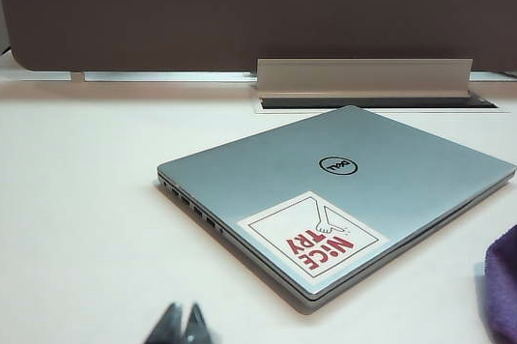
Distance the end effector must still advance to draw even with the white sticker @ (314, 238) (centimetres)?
21.4 centimetres
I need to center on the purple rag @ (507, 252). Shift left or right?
right
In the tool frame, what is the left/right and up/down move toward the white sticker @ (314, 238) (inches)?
right by 3.1 inches, then down by 6.4 inches
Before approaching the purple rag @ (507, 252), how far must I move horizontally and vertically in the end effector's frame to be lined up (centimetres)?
right by 22.4 centimetres, then down by 15.9 centimetres
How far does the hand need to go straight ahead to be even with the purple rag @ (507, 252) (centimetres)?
19.5 centimetres
